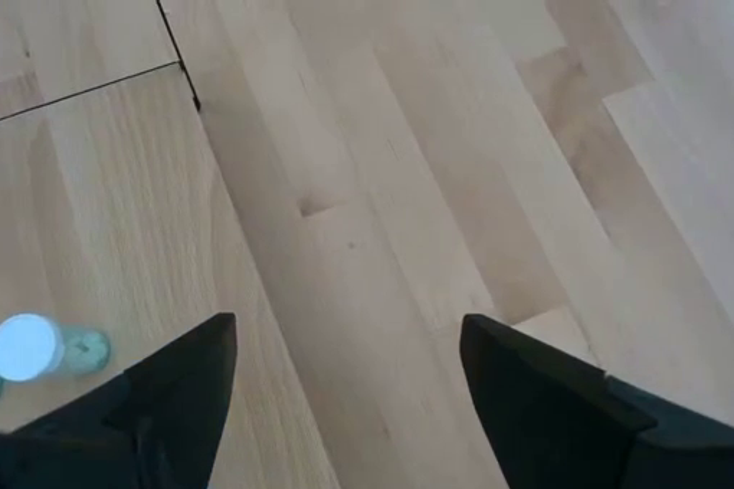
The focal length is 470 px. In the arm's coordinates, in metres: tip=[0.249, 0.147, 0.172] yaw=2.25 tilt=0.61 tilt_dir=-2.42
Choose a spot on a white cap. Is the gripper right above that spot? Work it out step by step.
White cap: at (28, 343)
Spot straight below the gripper: (343, 364)
Offset right in the image ≈ -0.128 m
Offset up in the image ≈ 0.004 m
Image right, in the arm's axes = (cos(yaw), sin(yaw)) = (cos(2.25), sin(2.25)) = (-0.628, 0.778)
Image up, in the arm's axes = (-sin(yaw), cos(yaw)) = (-0.778, -0.628)
Move = offset right · image right + offset up · image up = -0.128 · (-0.628, 0.778) + 0.004 · (-0.778, -0.628) = (0.077, -0.102) m
Target = tip + move = (0.249, 0.147) + (0.077, -0.102) = (0.326, 0.045) m
Distance to move = √(0.077² + (-0.102)²) = 0.128 m
Lined up (within 0.02 m)? 0.128 ≥ 0.02, so no
